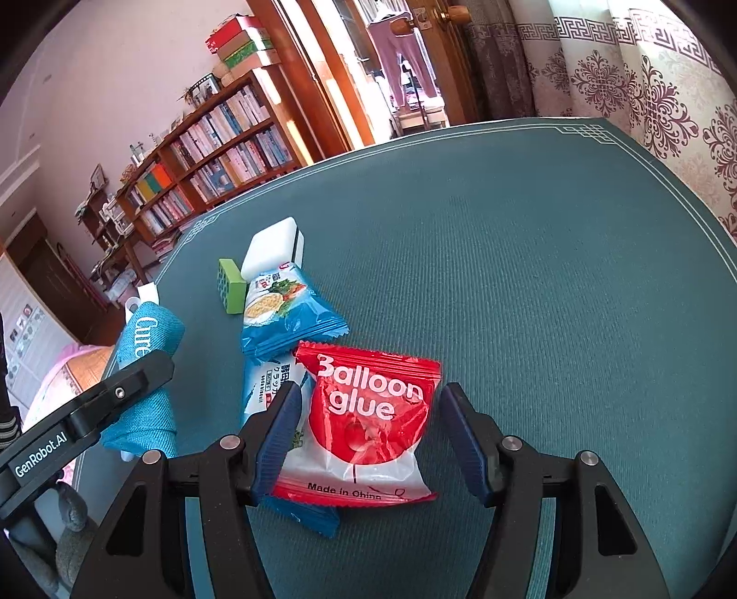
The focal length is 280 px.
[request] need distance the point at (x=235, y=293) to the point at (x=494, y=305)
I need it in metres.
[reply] 0.190 metres
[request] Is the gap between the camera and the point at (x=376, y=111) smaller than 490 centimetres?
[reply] yep
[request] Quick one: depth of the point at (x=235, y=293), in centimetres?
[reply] 21.2 centimetres
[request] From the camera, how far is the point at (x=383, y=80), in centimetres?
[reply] 210.5 centimetres
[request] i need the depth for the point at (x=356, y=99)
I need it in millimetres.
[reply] 1783 millimetres
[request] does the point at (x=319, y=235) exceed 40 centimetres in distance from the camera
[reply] nope
